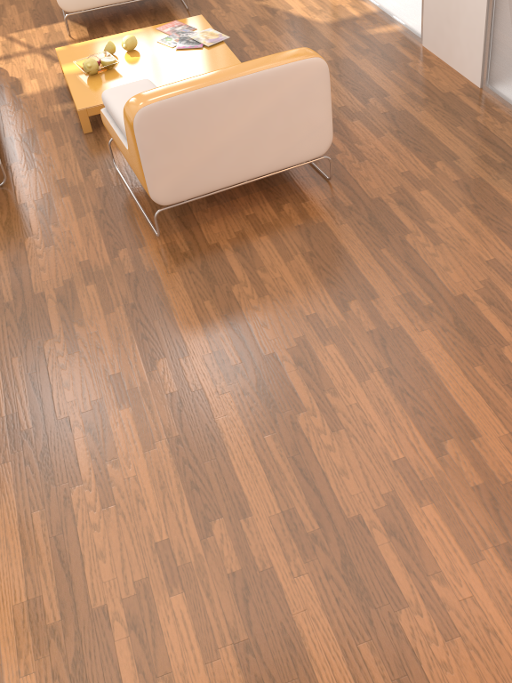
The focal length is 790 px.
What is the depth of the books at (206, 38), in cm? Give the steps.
Opposite edges: (189, 35), (228, 38)
Real span ≈ 24.8 cm
Apparent span = √((228 − 189)² + (38 − 35)²) = 39 px
Distance from the camera = focal length × real span ÷ apparent span = 790 × 24.8 ÷ 39 = 502.4 cm
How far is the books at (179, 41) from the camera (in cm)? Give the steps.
Opposite edges: (159, 43), (201, 43)
Real span ≈ 26.8 cm
Apparent span = 201 − 159 = 42 px
Distance from the camera = focal length × real span ÷ apparent span = 790 × 26.8 ÷ 42 = 504.1 cm
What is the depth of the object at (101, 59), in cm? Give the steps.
Opposite edges: (78, 68), (117, 57)
Real span ≈ 24.2 cm
Apparent span = √((117 − 78)² + (68 − 57)²) = 41 px
Distance from the camera = focal length × real span ÷ apparent span = 790 × 24.2 ÷ 41 = 466.3 cm
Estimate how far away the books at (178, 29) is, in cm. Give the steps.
Opposite edges: (157, 30), (192, 26)
Real span ≈ 22.9 cm
Apparent span = √((192 − 157)² + (30 − 26)²) = 35 px
Distance from the camera = focal length × real span ÷ apparent span = 790 × 22.9 ÷ 35 = 516.9 cm
